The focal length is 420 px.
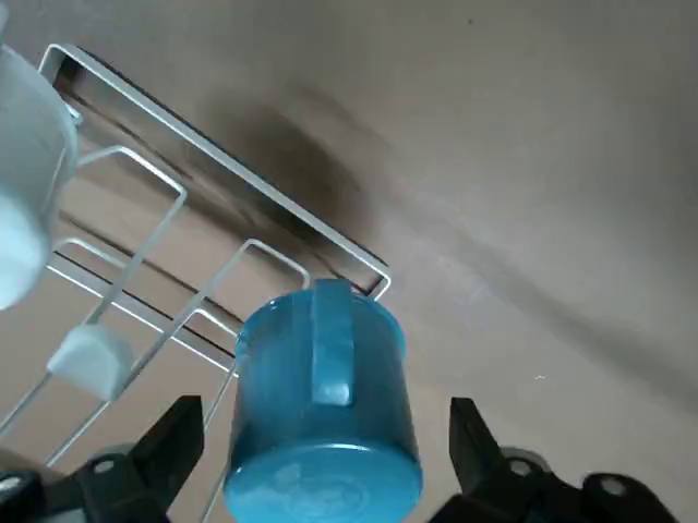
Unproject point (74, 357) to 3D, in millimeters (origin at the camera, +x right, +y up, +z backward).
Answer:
(-77, -25, -117)

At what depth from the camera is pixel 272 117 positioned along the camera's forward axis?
24.4 centimetres

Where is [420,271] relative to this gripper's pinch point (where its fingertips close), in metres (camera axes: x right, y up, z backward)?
(0.055, 0.048, -0.128)

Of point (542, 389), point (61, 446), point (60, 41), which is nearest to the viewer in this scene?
point (60, 41)

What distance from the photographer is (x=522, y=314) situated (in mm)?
295

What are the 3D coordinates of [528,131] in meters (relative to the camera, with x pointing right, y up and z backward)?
(0.102, 0.079, -0.242)

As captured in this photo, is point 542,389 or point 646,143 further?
point 542,389

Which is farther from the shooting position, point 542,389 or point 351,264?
point 542,389

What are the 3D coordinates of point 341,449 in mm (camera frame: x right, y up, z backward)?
(-3, -53, -122)

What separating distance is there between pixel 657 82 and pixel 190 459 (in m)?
0.287

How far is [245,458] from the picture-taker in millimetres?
127

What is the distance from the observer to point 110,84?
0.785 feet

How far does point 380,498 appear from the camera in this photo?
5.30 inches

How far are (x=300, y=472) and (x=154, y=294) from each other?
0.218m

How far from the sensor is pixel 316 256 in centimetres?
28.1

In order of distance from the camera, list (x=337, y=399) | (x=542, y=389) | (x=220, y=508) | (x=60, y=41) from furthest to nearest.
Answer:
(x=220, y=508) → (x=542, y=389) → (x=60, y=41) → (x=337, y=399)

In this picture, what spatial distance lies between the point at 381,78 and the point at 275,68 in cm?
5.9

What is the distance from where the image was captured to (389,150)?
25.0 cm

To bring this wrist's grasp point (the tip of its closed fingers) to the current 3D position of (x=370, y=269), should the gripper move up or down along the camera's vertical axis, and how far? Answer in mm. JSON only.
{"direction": "up", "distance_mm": 49}

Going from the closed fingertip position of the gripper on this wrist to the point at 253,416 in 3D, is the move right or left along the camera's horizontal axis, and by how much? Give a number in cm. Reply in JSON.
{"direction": "left", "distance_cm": 2.3}

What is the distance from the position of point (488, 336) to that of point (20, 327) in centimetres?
34.7

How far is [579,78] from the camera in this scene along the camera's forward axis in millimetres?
229

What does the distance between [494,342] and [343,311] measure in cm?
20.2

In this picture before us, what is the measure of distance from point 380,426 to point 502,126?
18.8cm

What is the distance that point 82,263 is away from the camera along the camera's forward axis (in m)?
0.290

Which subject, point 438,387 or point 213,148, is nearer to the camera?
point 213,148

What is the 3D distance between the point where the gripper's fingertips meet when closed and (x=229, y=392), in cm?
20.5
